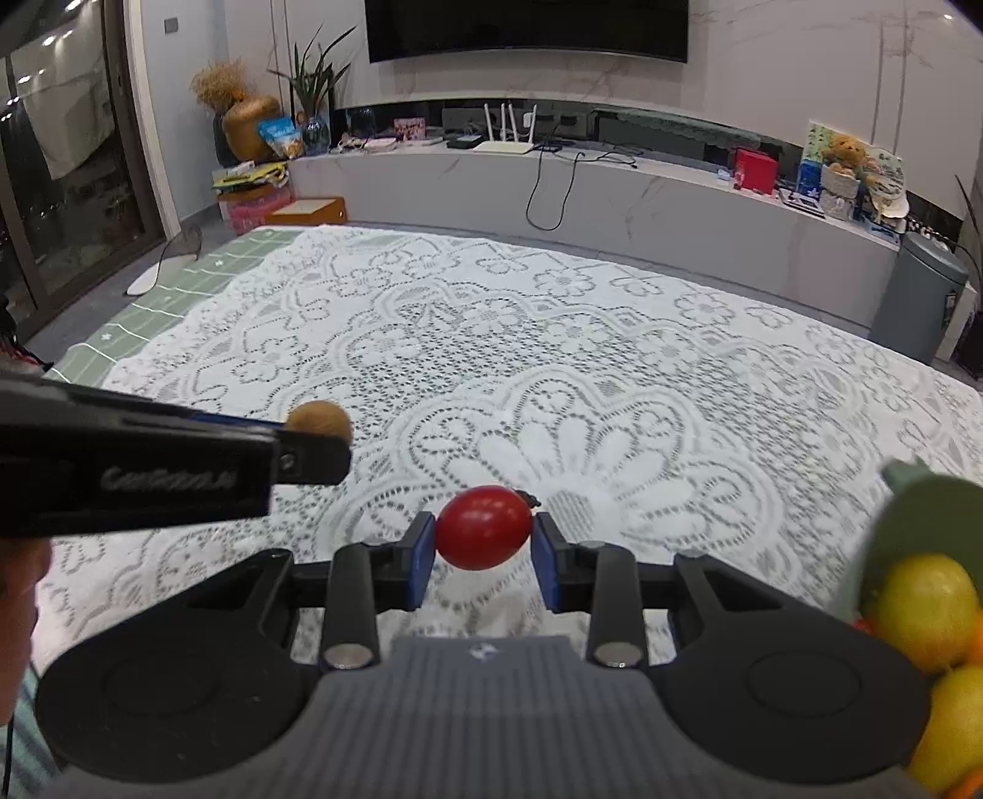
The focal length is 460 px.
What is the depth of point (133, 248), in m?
1.937
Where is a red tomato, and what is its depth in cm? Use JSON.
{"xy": [486, 522], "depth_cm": 14.0}
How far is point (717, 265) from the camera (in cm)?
128.8
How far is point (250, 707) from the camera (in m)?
0.042
